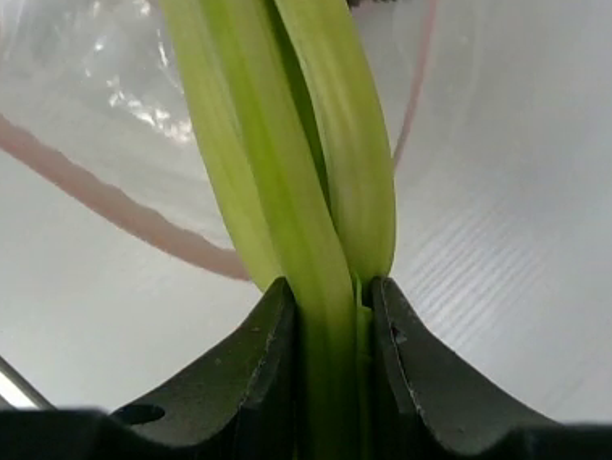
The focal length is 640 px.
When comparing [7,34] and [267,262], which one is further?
[7,34]

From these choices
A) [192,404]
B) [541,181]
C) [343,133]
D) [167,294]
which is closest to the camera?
[192,404]

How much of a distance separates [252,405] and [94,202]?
259 mm

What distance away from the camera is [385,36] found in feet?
0.933

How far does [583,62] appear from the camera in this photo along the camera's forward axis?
27.7 cm

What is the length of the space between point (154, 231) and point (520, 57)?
7.57 inches

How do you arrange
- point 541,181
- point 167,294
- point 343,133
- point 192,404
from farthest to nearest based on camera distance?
point 167,294
point 541,181
point 343,133
point 192,404

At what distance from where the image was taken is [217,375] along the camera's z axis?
90 mm

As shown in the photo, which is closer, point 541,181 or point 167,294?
point 541,181

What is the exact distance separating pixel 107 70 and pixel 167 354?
0.468 feet

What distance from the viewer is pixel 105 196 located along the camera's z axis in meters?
0.314

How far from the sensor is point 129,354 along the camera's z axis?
328mm

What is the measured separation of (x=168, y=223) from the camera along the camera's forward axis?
31.3 centimetres

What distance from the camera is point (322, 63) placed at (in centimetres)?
14.5

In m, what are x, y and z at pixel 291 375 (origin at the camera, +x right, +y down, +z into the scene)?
(-0.002, 0.020, 0.089)

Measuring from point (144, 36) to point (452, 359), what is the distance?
10.03 inches

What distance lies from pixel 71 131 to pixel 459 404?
275mm

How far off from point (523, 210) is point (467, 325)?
0.204 ft

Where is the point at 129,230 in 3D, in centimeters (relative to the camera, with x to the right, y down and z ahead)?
(-8.5, 0.0, 31.6)

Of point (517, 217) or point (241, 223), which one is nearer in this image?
point (241, 223)

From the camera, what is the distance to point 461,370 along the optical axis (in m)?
0.090

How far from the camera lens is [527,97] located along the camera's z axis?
28.3 cm

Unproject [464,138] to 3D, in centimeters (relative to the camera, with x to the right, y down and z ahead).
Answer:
(7.4, -4.3, 29.0)
